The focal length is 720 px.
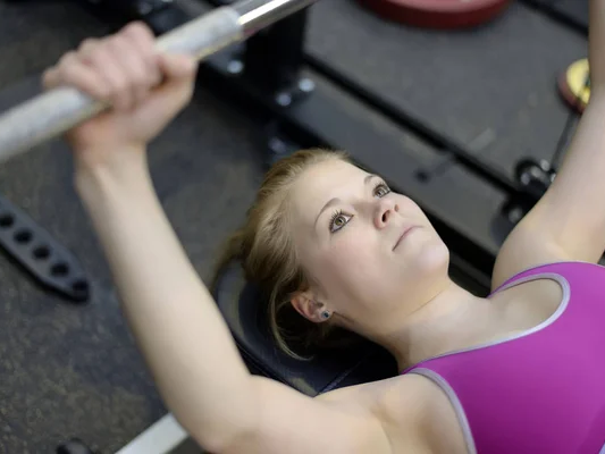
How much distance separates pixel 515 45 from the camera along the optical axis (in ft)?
7.86

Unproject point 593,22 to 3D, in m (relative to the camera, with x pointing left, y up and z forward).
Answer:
(-0.45, 0.32, 1.11)

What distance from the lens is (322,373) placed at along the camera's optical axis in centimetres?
112

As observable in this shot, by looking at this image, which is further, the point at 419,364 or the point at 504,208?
the point at 504,208

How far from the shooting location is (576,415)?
2.87 ft

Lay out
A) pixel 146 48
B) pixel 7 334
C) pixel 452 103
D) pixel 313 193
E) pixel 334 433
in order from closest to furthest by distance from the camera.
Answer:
pixel 146 48
pixel 334 433
pixel 313 193
pixel 7 334
pixel 452 103

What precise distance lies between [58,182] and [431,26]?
51.9 inches

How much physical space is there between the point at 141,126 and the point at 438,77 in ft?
5.54

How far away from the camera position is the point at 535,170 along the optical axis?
1.74 metres

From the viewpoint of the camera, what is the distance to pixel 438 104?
2176mm

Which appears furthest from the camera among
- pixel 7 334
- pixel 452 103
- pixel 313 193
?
pixel 452 103

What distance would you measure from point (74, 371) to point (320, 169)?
2.52ft

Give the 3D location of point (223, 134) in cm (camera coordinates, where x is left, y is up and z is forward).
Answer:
(22, 26, 203)

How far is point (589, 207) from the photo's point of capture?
108cm

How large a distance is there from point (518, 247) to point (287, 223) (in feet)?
1.20

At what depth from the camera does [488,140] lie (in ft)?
6.86

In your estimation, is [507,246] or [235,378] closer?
[235,378]

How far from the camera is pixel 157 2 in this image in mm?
2108

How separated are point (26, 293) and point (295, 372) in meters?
0.81

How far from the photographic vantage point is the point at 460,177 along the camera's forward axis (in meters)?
1.99

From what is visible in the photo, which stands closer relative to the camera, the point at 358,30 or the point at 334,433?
the point at 334,433

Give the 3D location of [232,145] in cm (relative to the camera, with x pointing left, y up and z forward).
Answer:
(19, 23, 200)

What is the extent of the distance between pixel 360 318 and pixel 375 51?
4.81 ft
